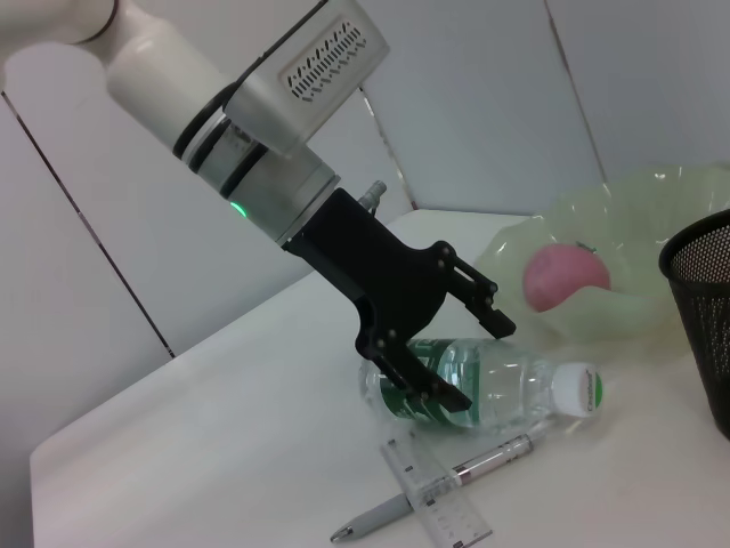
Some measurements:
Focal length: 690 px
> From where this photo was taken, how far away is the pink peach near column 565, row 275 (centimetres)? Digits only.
51.7
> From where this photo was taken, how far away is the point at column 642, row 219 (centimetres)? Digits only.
60.2
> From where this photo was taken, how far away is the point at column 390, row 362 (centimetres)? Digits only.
39.3
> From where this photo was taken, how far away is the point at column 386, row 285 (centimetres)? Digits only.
39.5
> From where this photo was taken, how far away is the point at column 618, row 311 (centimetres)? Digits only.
46.6
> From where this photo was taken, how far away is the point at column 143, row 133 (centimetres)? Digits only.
86.0
